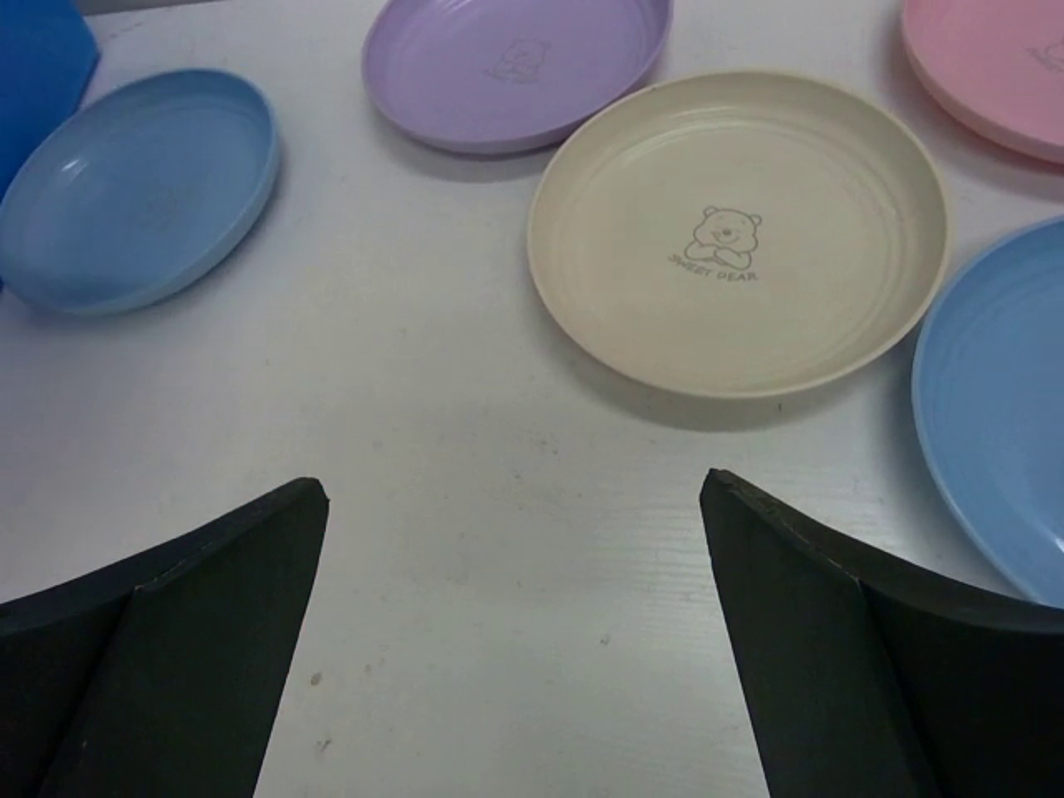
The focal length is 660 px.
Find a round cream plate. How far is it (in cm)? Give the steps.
Position in the image: (740, 228)
Edge pixels: (529, 236), (948, 236)
Apparent size = 948 - 529 = 419 px
Real size ~ 20.0 cm
Depth = focal length * real size / apparent size = 660 * 20.0 / 419 = 31.5 cm
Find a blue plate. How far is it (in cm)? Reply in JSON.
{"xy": [150, 183], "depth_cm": 44.9}
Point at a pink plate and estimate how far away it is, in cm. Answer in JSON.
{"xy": [988, 57], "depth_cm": 35.3}
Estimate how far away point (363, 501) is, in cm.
31.9
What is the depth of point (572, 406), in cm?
31.9
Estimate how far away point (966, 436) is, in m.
0.27
